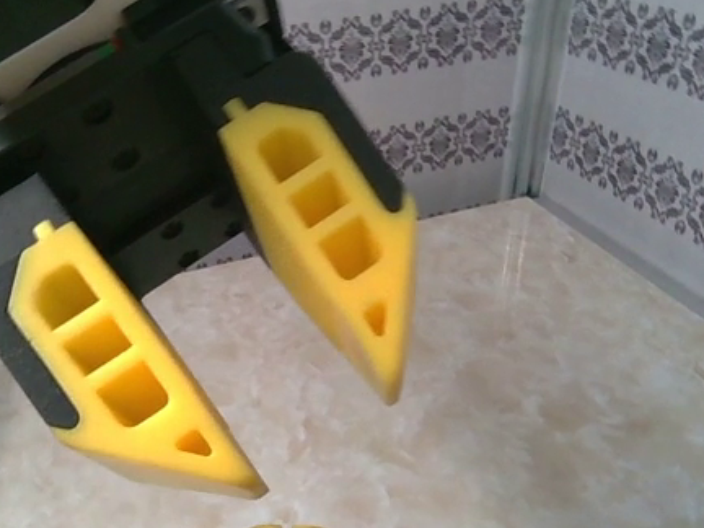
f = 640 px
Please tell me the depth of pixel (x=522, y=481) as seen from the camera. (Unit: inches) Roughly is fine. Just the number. 19
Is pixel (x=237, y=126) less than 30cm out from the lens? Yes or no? yes
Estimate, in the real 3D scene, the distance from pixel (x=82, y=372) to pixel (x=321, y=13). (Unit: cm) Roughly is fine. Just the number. 67
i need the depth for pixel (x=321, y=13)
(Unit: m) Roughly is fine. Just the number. 0.72
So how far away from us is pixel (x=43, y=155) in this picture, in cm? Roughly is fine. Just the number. 13
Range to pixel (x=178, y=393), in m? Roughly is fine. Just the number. 0.11
